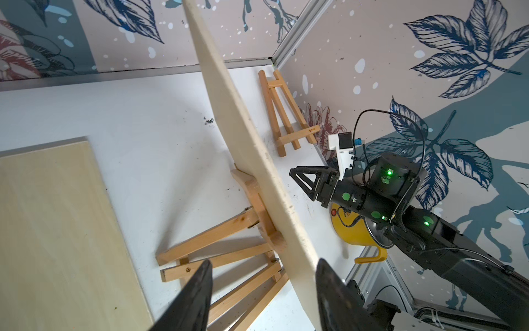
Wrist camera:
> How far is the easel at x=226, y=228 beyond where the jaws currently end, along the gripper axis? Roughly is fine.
13 cm.
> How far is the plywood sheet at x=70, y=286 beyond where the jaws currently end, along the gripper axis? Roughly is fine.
10 cm.
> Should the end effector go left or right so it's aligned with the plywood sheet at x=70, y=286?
Left.
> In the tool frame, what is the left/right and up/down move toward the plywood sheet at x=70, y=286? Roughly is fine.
Left: 28 cm and down: 18 cm.
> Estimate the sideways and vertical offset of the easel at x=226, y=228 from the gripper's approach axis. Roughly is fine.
Left: 5 cm and down: 11 cm.
